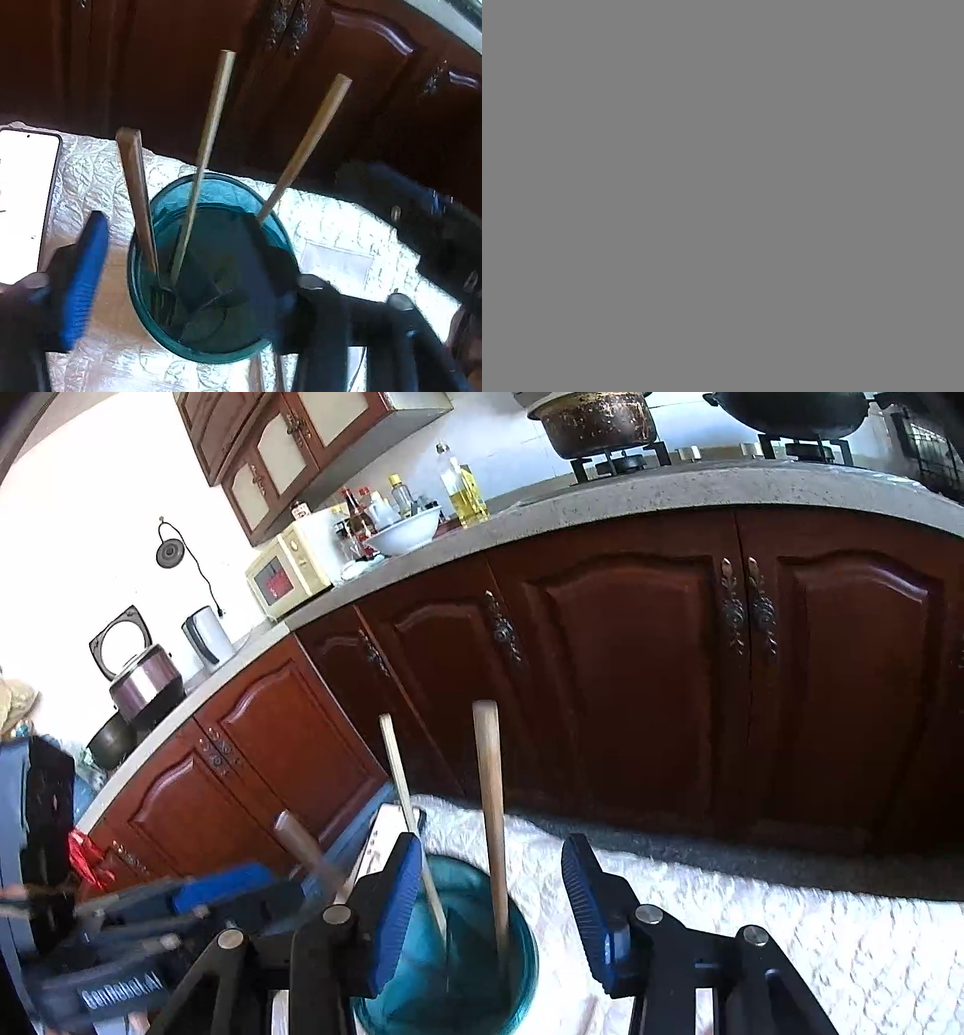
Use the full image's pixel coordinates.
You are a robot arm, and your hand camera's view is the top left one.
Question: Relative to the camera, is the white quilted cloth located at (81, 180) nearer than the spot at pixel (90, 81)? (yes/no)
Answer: yes

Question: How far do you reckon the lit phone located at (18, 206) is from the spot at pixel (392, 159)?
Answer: The distance is about 96.2 centimeters.

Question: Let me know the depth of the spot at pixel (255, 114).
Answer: I'd say 76.5 centimeters.

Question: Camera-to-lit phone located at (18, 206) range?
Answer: 24.9 centimeters or so.

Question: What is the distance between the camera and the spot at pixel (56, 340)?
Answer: Roughly 6.3 centimeters.

